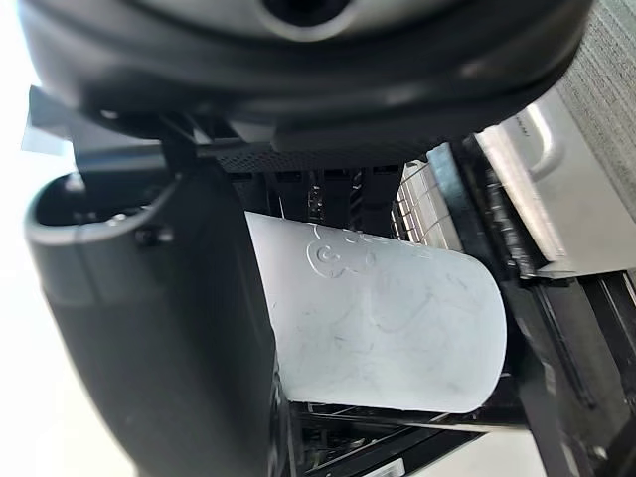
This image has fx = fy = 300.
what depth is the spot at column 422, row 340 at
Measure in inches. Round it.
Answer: Around 4 in.
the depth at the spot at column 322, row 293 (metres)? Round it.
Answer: Around 0.10 m.
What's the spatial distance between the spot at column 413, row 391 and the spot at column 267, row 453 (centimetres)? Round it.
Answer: Around 5 cm.
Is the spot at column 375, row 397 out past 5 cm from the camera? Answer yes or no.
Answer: Yes.
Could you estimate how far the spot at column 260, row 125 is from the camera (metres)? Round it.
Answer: Around 0.05 m.
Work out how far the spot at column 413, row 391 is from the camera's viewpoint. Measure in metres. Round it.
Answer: Around 0.10 m.
